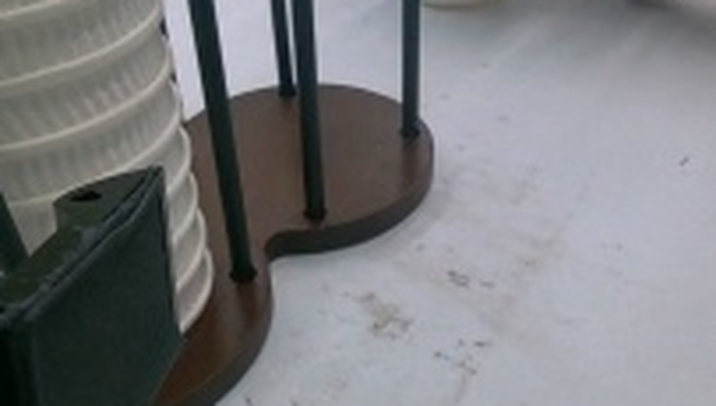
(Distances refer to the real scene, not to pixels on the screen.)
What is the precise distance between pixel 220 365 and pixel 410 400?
0.055 m

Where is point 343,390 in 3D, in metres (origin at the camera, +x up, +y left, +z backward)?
(-0.055, 0.004, -0.224)

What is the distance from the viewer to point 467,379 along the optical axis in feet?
0.738

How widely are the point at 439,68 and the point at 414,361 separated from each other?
0.197m

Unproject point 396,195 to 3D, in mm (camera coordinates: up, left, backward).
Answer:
(3, -15, -283)

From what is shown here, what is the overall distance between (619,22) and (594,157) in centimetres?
14.8

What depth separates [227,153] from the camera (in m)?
0.222

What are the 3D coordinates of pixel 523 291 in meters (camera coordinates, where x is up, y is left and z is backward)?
(-0.029, -0.056, -0.255)

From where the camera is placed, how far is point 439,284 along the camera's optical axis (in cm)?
25.9

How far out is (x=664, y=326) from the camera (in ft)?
0.786

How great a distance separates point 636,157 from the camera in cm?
31.8

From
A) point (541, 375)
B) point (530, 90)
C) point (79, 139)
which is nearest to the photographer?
point (79, 139)

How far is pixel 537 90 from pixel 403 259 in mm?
142

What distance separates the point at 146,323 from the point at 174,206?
11.9cm

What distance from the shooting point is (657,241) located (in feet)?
0.898

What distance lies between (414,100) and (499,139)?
50 mm

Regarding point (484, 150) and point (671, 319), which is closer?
point (671, 319)

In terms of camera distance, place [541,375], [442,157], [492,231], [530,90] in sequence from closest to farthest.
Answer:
[541,375] < [492,231] < [442,157] < [530,90]

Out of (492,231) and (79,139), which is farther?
(492,231)

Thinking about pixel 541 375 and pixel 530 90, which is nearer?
pixel 541 375

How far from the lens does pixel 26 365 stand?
6.9cm

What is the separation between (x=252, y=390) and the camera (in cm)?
22.5

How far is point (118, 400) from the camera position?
3.40 inches
